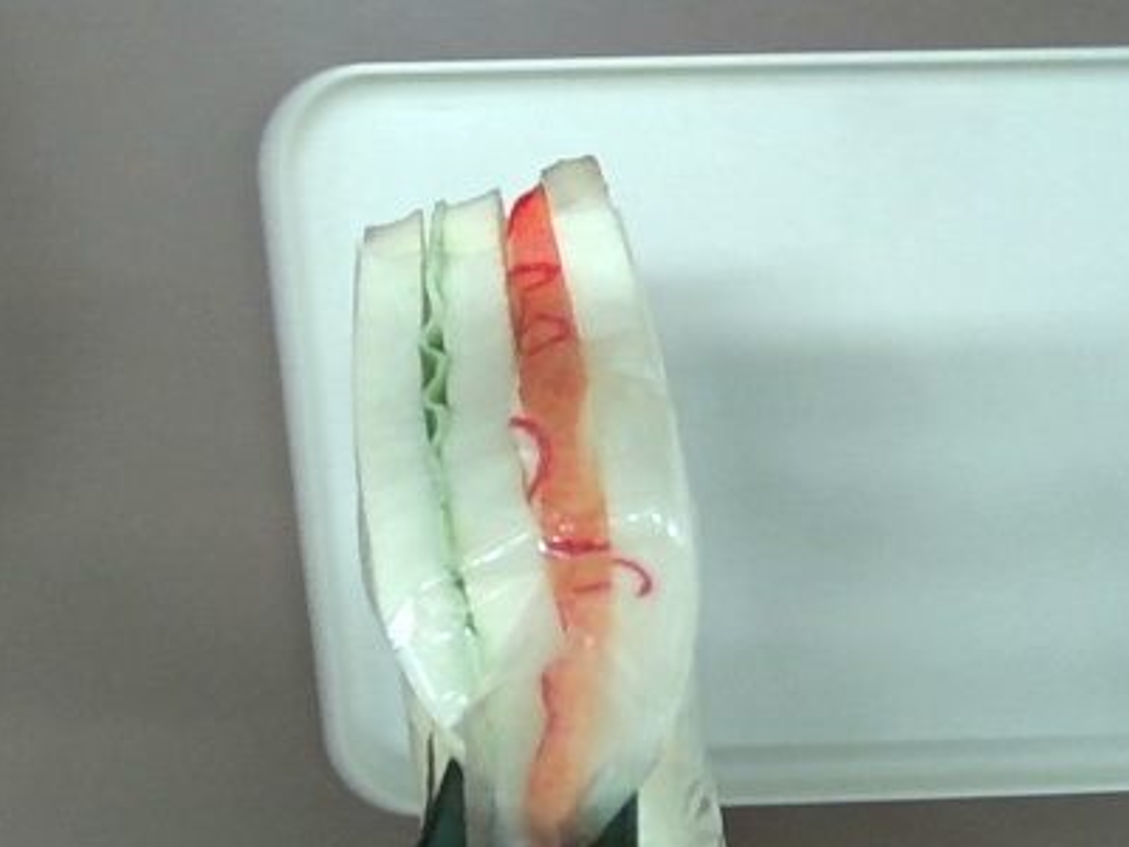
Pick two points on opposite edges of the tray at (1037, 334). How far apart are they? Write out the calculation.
Actual size ≈ 27.1 cm
Edges: (855, 54), (871, 796)
Size in the image = √((871 - 855)² + (796 - 54)²) = 742 px
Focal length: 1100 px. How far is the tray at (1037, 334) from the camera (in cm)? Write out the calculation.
Depth = focal length · actual size / size in the image = 1100 · 27.1 / 742 = 40.2 cm
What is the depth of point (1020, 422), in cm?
38.3
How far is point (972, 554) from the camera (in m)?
0.396
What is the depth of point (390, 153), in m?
0.353
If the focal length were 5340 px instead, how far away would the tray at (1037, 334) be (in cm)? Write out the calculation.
Depth = focal length · actual size / size in the image = 5340 · 27.1 / 742 = 195.0 cm
